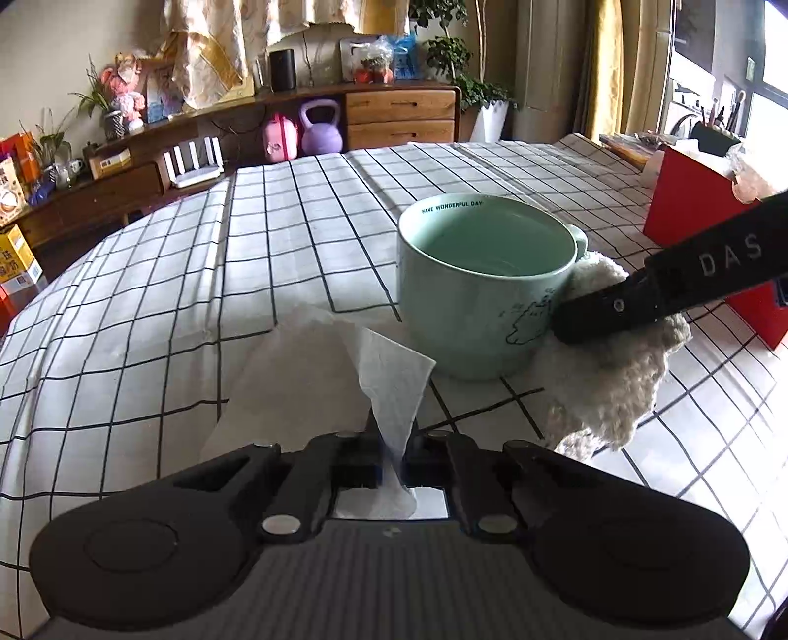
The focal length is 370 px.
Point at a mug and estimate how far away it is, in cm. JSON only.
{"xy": [486, 290], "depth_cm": 13.6}
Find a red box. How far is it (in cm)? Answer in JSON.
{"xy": [689, 198], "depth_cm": 25.8}
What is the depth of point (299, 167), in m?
0.45
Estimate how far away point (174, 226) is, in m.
0.34
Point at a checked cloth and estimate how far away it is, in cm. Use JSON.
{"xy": [255, 255], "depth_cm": 29.0}
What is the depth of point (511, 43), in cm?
138.6
